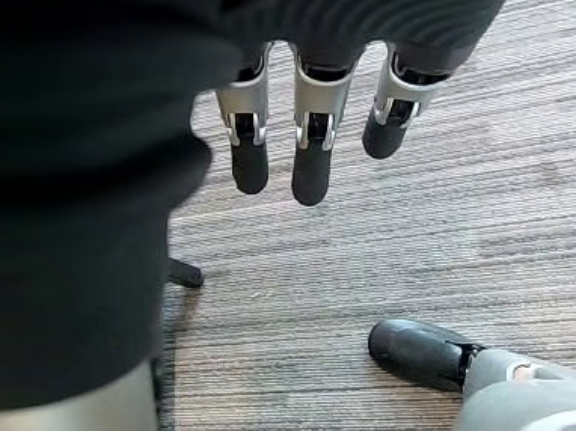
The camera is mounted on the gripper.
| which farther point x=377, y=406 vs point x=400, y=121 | Point x=377, y=406. |
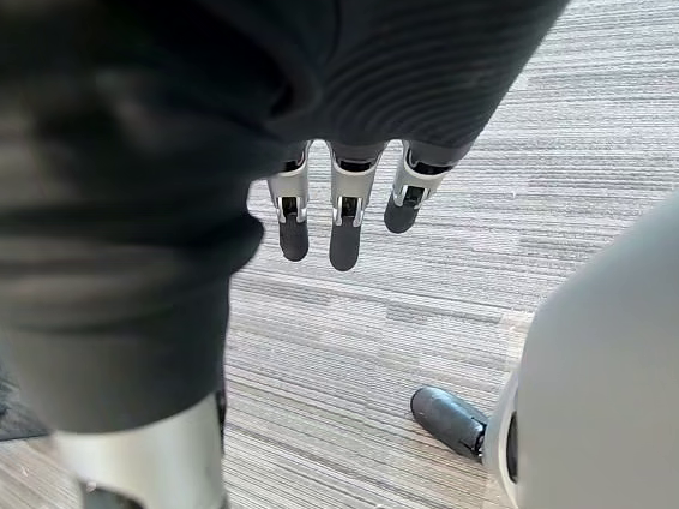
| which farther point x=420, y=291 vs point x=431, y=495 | Point x=420, y=291. |
